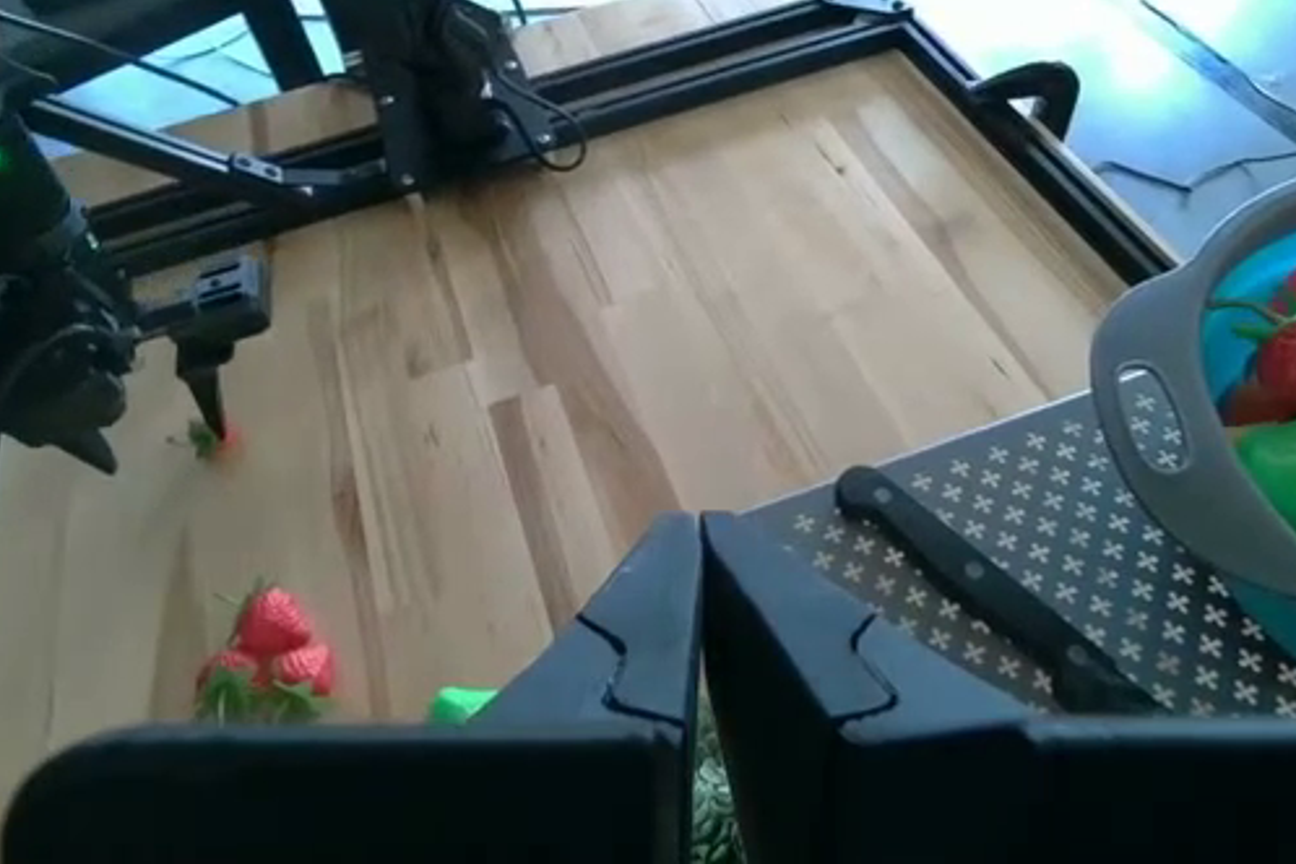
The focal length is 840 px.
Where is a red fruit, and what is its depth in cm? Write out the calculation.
Position in the image: (274, 625)
Edge pixels: (239, 612), (311, 636)
Size in the image = √((311 − 239)² + (636 − 612)²) = 76 px
Real size ≈ 3.9 cm
Distance from the camera = focal length × real size ÷ size in the image = 840 × 3.9 ÷ 76 = 43.1 cm
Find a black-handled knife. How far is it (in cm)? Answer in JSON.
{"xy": [1094, 690], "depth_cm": 26.0}
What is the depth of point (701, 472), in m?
0.483
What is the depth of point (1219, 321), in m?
0.269
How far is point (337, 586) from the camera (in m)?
0.464
